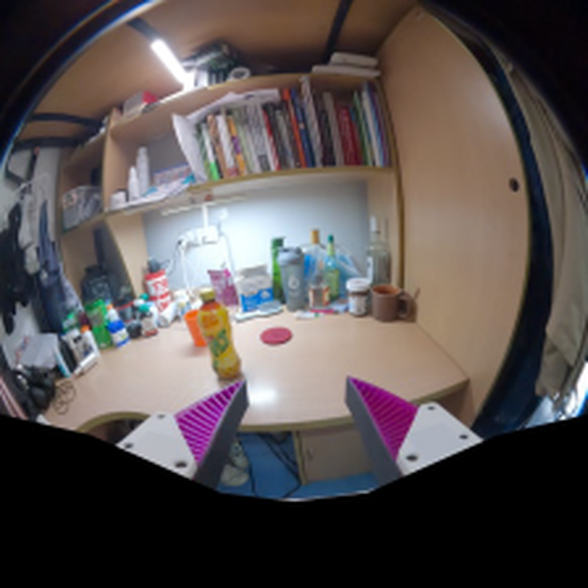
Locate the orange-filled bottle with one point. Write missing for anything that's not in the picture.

(221, 337)

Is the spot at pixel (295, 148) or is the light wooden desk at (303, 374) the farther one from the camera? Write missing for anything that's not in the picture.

the spot at pixel (295, 148)

